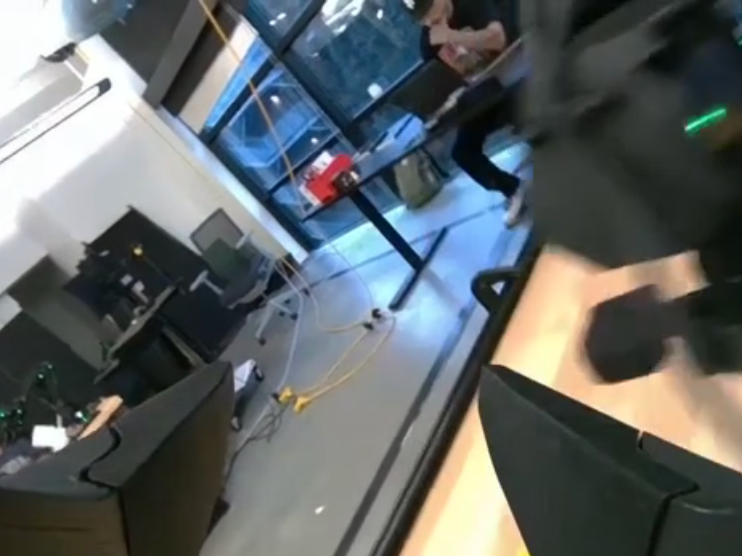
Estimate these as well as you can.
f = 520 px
Before approaching the green light at pixel <717, 113>, how far must I move horizontally and vertically to be lined up?
=> right: 4.6 in; up: 2.1 in
How far is it, along the gripper's heading, from the fingertips to the green light at pixel <717, 113>?
=> 2.8 in
